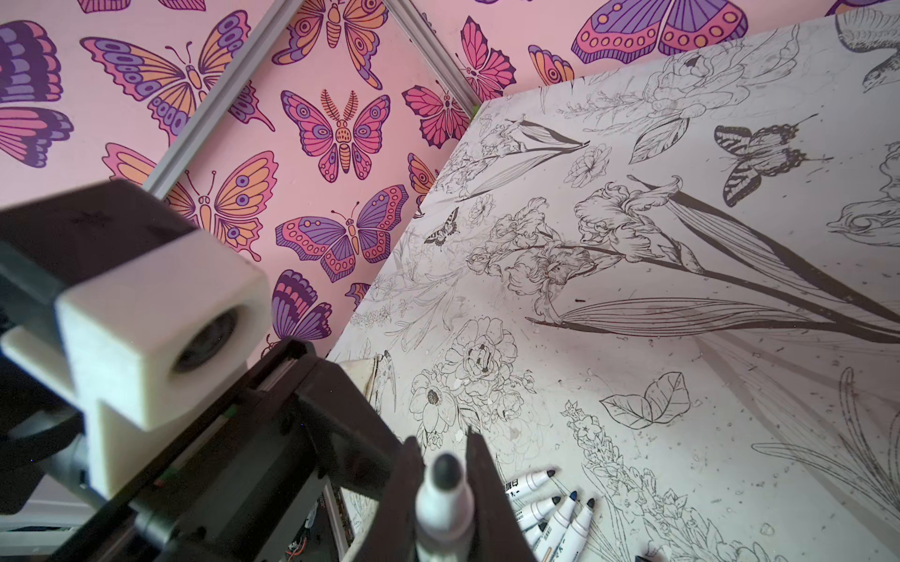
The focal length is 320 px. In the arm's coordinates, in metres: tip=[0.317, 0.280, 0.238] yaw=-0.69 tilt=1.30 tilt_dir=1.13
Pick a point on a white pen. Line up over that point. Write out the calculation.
White pen: pixel (444, 506)
Where the gripper would land: (444, 455)
Gap right in the picture ~ 0.020 m
Gap up in the picture ~ -0.017 m
Picture right, in the arm's axes = (cos(yaw), sin(yaw)) = (cos(-0.69), sin(-0.69)) = (0.771, -0.637)
Picture up, in the arm's axes = (-sin(yaw), cos(yaw)) = (0.637, 0.771)
Move = gap right * picture right + gap up * picture up = 0.020 * (0.771, -0.637) + (-0.017) * (0.637, 0.771) = (0.005, -0.026) m
New position = tip + move = (0.317, 0.280) + (0.005, -0.026) = (0.322, 0.254) m
Distance to move = sqrt(0.005**2 + (-0.026)**2) = 0.026 m
Lined up already (within 0.02 m)? 0.026 >= 0.02, so no
